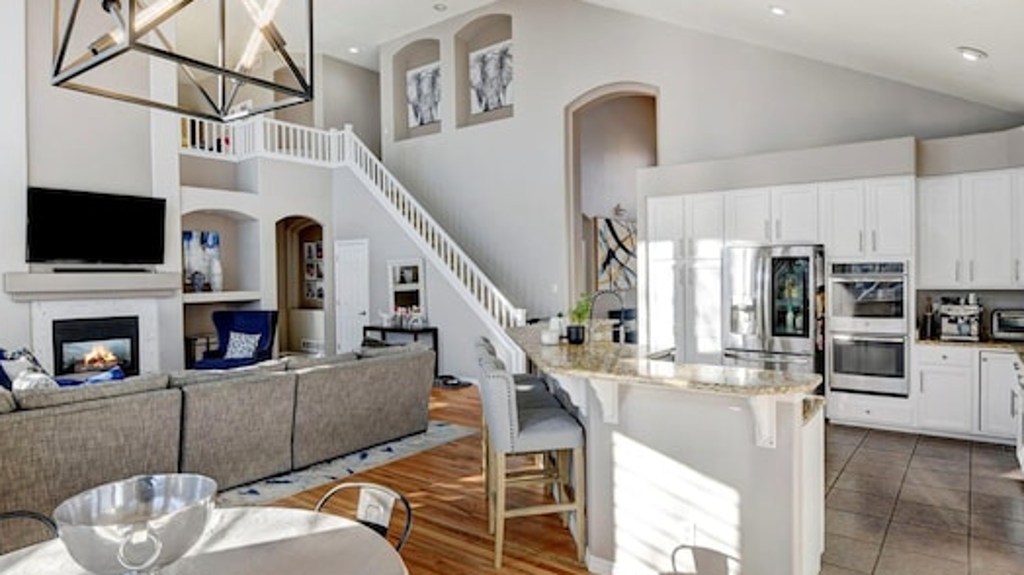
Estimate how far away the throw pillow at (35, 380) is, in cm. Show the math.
Opposite edges: (12, 384), (57, 384)
True span ≈ 31.0 cm
Span in the image = 57 - 12 = 45 px
Focal length ≈ 620 px
Depth = focal length · true span / span in the image = 620 · 31.0 / 45 = 427.1 cm
